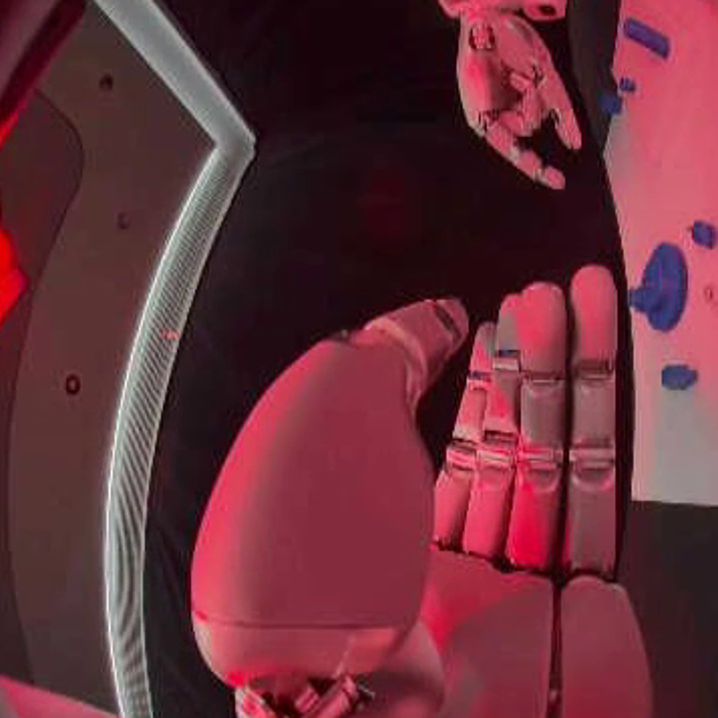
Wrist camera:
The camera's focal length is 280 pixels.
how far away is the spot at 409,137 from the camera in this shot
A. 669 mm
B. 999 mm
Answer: B
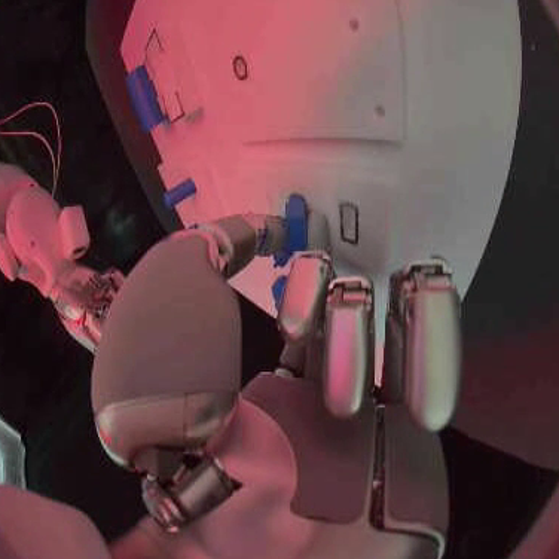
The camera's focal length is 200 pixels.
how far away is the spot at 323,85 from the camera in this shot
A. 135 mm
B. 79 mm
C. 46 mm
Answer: B
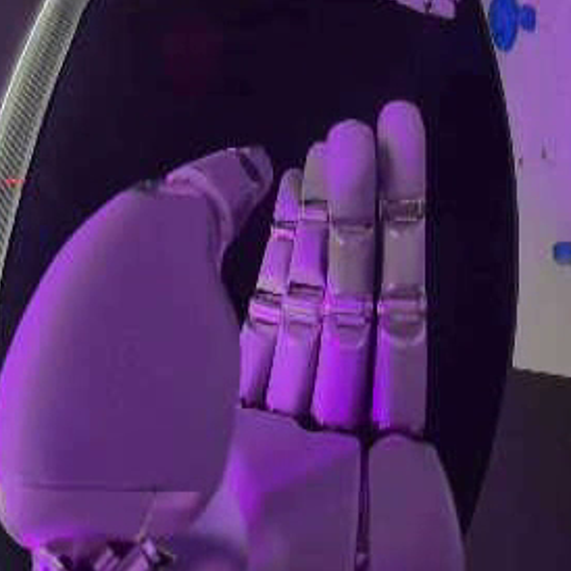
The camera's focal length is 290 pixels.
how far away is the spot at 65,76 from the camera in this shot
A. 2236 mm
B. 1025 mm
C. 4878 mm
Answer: B
